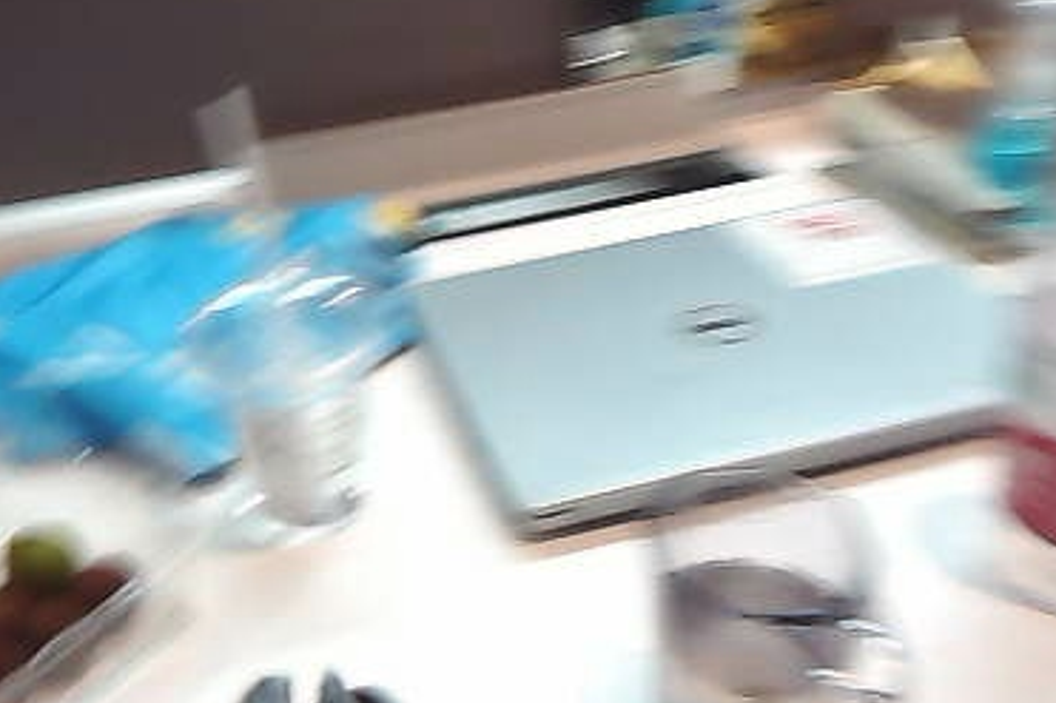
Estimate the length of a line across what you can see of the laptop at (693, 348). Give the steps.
True size ≈ 32.4 cm
Endpoints: (452, 398), (990, 287)
Size in pixels = √((990 − 452)² + (398 − 287)²) = 549 px
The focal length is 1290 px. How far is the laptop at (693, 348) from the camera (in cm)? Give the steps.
Distance = focal length × true size / size in pixels = 1290 × 32.4 / 549 = 76.1 cm
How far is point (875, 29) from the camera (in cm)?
110.1
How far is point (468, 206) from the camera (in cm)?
93.4
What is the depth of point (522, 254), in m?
0.85
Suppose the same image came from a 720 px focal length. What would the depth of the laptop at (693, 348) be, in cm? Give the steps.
Distance = focal length × true size / size in pixels = 720 × 32.4 / 549 = 42.5 cm
